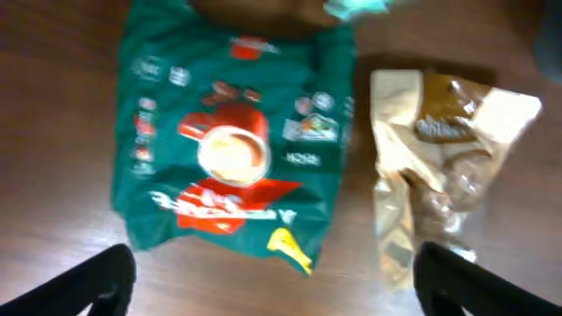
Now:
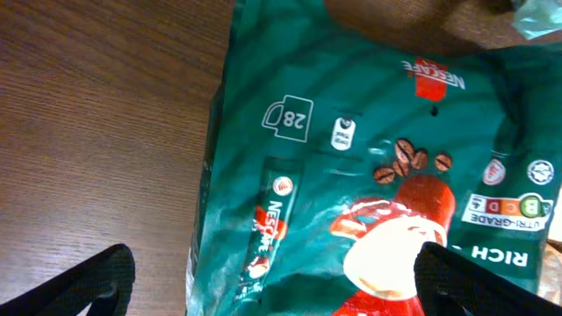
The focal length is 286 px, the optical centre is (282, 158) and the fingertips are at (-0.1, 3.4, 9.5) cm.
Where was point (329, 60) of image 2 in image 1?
[176, 38]
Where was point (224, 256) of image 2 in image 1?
[125, 147]
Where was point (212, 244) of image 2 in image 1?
[119, 140]
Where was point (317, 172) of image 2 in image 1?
[166, 98]
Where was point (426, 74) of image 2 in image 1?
[242, 44]
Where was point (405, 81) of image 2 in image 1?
[225, 48]
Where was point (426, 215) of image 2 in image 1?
[241, 126]
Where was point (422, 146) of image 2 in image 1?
[237, 85]
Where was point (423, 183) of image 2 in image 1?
[236, 106]
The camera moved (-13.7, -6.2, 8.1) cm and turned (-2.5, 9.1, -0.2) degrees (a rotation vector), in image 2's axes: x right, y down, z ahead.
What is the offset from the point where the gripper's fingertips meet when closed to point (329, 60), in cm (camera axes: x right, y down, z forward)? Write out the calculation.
Same point in image 1: (176, 38)
Lens distortion: small
Corrected for the turn = (176, 38) rotated by (2.5, -9.1, 0.2) degrees = (118, 12)
Disparity in x = 118 - 329 = -211 px
Pixels from centre = 118 - 282 = -164 px
Depth = (focal length * move right - pixels from centre * move ahead) / disparity = (286 * (-13.7) - (-164) * 8.1) / (-211) = (-3918.2 - (-1328.4)) / (-211) = -2589.8 / (-211) = 12.3 cm
Right of the camera = (x - centre x) * depth / focal length = (329 - 282) * 12.3 / 286 = 2.0 cm
Down from the camera = (y - centre y) * depth / focal length = (60 - 158) * 12.3 / 286 = -4.2 cm
From the fingertips = (right, down, depth) - fingertips = (2.0, -4.2, 12.3) - (-0.1, 3.4, 9.5) = (2.1, -7.6, 2.8) cm
Between the fingers? no
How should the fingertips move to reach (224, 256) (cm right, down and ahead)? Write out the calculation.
Same point in image 1: (125, 147)
Lens distortion: small
Corrected for the turn = (125, 147) rotated by (2.5, -9.1, 0.2) degrees = (59, 132)
Disparity in x = 59 - 224 = -165 px
Pixels from centre = 59 - 282 = -223 px
Depth = (focal length * move right - pixels from centre * move ahead) / disparity = (286 * (-13.7) - (-223) * 8.1) / (-165) = (-3918.2 - (-1806.3)) / (-165) = -2111.9 / (-165) = 12.8 cm
Right of the camera = (x - centre x) * depth / focal length = (224 - 282) * 12.8 / 286 = -2.6 cm
Down from the camera = (y - centre y) * depth / focal length = (256 - 158) * 12.8 / 286 = 4.4 cm
From the fingertips = (right, down, depth) - fingertips = (-2.6, 4.4, 12.8) - (-0.1, 3.4, 9.5) = (-2.5, 1.0, 3.3) cm
Between the fingers? no
